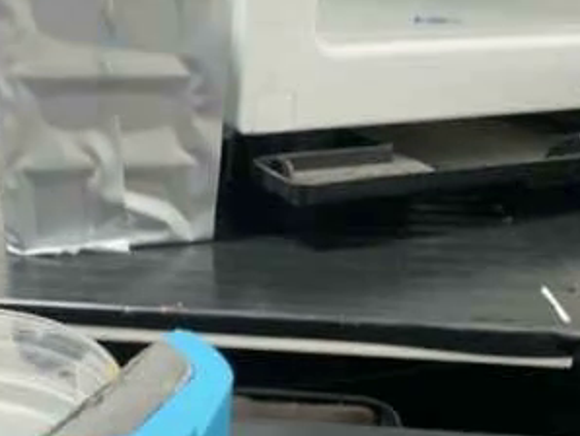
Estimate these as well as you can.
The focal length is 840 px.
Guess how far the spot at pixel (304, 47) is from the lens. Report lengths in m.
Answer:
0.367 meters
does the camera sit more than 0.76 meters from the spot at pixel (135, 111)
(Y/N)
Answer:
N
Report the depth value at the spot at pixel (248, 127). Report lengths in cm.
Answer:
36.5 centimeters
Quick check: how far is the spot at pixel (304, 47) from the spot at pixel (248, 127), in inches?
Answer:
1.6 inches
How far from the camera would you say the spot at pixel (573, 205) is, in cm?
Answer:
42.4 centimeters
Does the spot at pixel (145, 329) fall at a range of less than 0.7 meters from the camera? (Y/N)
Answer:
Y
